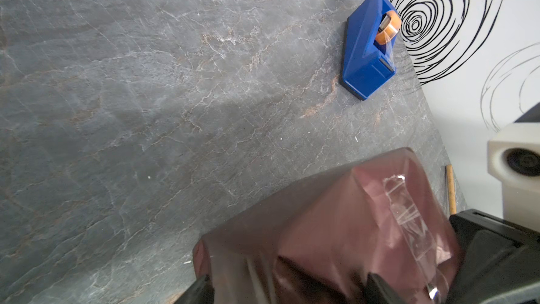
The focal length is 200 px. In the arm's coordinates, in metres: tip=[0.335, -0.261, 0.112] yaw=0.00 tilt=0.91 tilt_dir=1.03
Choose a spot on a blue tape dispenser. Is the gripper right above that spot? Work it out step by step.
Blue tape dispenser: at (367, 50)
Where the gripper would land: (289, 281)
Gap right in the image: about 0.179 m
Gap up in the image: about 0.263 m
Image right, in the arm's axes = (cos(yaw), sin(yaw)) = (cos(0.00), sin(0.00)) = (1.000, 0.000)
Image up, in the arm's axes = (-sin(yaw), cos(yaw)) = (0.000, 1.000)
Move = gap right * image right + gap up * image up = 0.179 * (1.000, 0.000) + 0.263 * (0.000, 1.000) = (0.179, 0.263) m
Goal = tip + move = (0.335, -0.261) + (0.179, 0.263) = (0.514, 0.002) m
Length of the move = sqrt(0.179^2 + 0.263^2) = 0.318 m
Lined up (within 0.02 m)? 0.318 >= 0.02, so no
